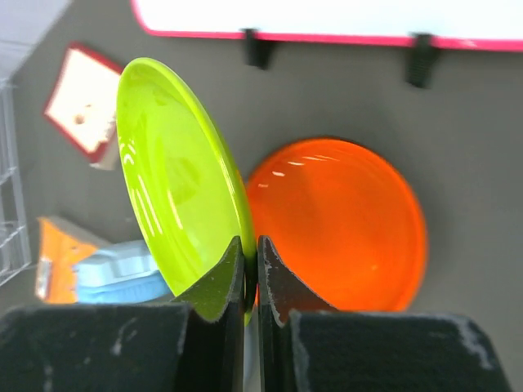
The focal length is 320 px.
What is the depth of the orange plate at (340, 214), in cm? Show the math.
Real size ≈ 14.5 cm
Edges: (276, 153), (415, 292)
Size in pixels = √((415 - 276)² + (292 - 153)²) = 197 px
Depth = focal length · real size / size in pixels = 320 · 14.5 / 197 = 23.6 cm
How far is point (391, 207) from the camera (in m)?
0.222
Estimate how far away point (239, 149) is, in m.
0.318
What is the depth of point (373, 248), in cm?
23.2
